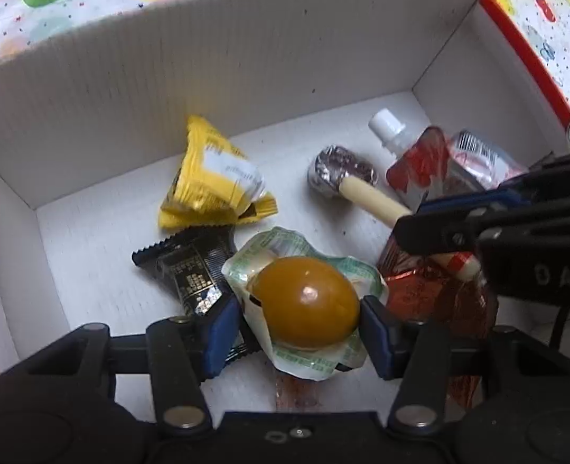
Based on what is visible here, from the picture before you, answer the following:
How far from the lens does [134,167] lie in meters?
0.210

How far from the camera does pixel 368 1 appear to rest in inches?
6.46

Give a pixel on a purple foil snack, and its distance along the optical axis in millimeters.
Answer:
(342, 171), 206 millimeters

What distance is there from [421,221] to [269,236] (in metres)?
0.064

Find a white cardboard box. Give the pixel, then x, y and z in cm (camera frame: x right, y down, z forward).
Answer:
(203,73), at (-3.8, -7.2, 16.7)

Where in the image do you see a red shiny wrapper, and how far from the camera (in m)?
[424, 291], 0.180 m

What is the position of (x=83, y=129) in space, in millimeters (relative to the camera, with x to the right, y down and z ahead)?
(-93, -46, 160)

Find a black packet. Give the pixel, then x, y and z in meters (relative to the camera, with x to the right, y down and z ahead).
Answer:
[188,270], at (-0.044, 0.017, 0.175)

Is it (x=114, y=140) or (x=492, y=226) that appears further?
(x=114, y=140)

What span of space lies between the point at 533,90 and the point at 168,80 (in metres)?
0.189

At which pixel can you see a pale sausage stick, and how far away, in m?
(373, 200), 0.190 m

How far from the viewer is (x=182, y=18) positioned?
13.2 centimetres

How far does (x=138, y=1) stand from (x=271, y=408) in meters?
0.292

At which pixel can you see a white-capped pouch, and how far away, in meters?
(482,157), 0.185 meters

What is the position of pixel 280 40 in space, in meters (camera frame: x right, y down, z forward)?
(-0.003, -0.089, 0.168)

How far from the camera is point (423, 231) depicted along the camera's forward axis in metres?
0.153

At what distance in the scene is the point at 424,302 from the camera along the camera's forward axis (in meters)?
0.180

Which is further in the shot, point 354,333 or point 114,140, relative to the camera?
point 114,140

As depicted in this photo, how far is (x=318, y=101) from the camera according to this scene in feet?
0.772

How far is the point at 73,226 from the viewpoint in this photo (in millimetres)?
197

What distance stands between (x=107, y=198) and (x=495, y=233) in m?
0.192

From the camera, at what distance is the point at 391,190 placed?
24.1 centimetres

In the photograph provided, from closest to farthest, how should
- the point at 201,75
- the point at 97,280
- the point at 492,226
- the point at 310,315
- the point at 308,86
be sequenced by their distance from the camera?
the point at 492,226
the point at 310,315
the point at 201,75
the point at 97,280
the point at 308,86
